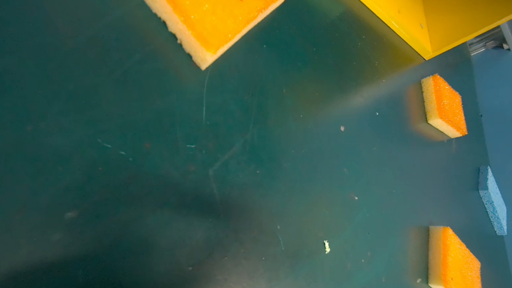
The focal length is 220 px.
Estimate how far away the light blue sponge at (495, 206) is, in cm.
43.4
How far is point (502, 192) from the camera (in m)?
0.55
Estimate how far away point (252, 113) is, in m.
0.15
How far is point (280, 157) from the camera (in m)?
0.16
